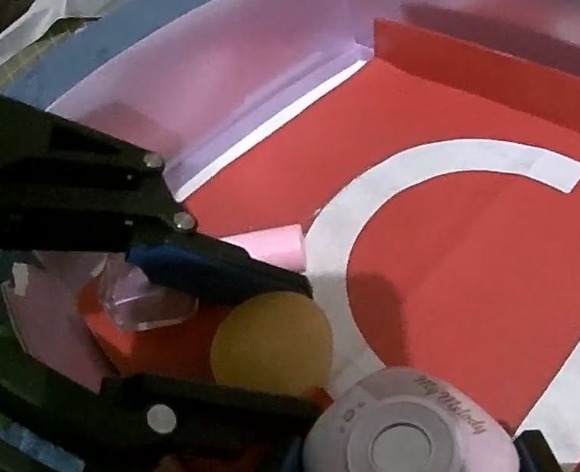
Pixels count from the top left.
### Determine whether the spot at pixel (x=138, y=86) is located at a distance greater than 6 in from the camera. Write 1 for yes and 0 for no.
1

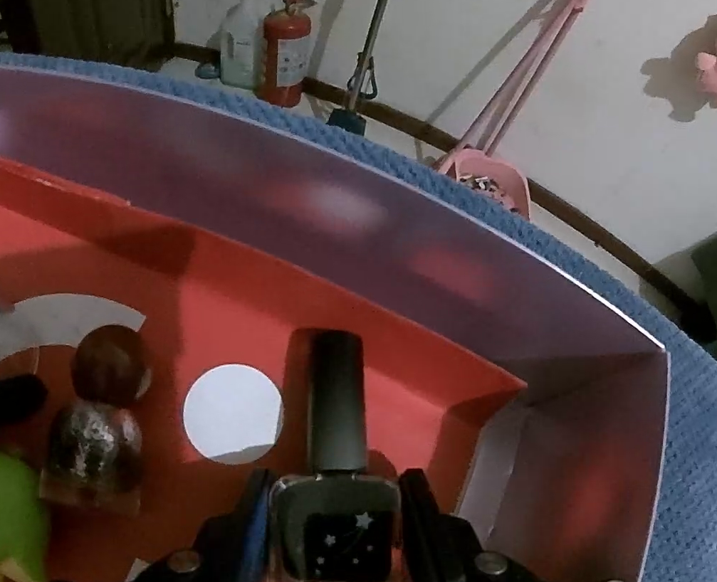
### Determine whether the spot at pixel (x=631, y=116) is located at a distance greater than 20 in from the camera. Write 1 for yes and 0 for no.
1

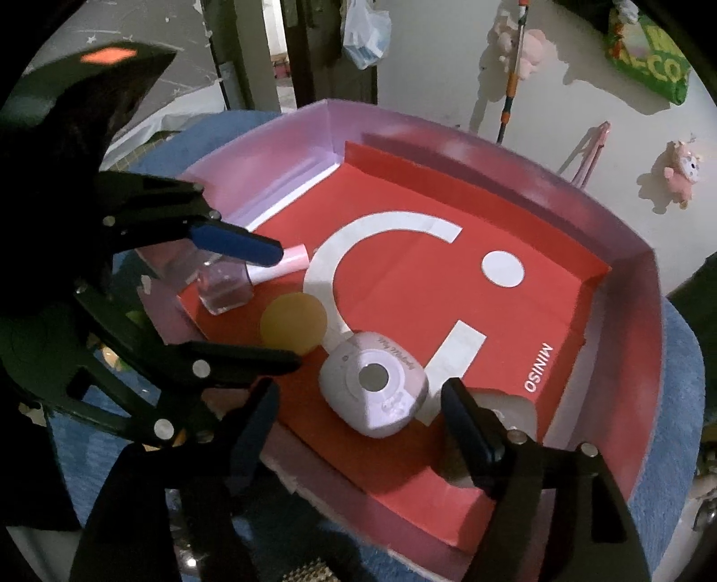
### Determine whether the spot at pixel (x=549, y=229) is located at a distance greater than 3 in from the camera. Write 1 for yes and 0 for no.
1

